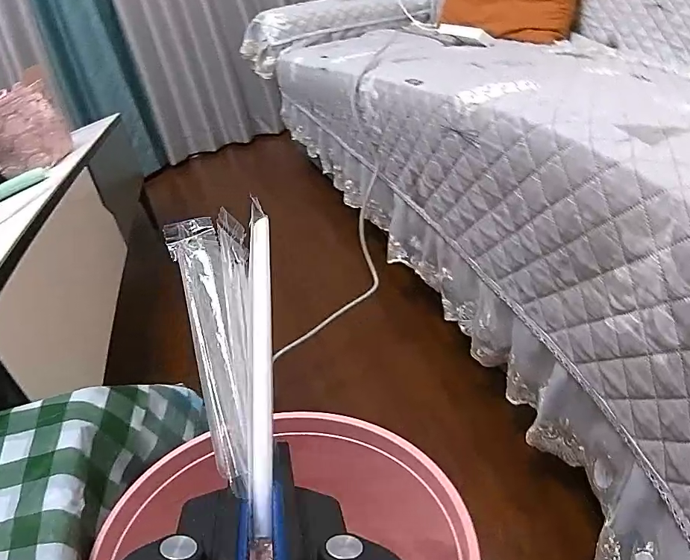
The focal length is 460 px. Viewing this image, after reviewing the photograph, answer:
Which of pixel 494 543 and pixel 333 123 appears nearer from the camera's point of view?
pixel 494 543

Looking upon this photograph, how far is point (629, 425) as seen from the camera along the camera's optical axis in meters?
0.338

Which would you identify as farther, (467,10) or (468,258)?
(467,10)

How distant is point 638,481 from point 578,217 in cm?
23.7

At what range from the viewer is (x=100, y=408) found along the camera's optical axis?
0.328 m

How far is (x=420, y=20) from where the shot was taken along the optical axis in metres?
1.499

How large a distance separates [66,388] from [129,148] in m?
0.993

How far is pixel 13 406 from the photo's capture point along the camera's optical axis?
1.049 feet

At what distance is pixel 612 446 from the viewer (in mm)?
373

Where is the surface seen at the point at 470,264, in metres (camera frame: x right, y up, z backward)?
(0.168, 0.024, -0.597)

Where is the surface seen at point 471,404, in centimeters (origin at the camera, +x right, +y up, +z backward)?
(19.7, -18.0, -65.9)

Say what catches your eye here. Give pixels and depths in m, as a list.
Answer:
- quilted sofa (632, 232): 0.304 m
- pink bin (446, 517): 0.251 m

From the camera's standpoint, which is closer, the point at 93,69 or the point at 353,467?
the point at 353,467

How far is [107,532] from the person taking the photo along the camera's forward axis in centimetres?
24.4

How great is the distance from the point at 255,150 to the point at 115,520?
73.88 inches

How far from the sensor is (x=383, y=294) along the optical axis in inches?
36.24

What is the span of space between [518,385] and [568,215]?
25.1 cm

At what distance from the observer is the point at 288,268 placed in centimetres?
106.8
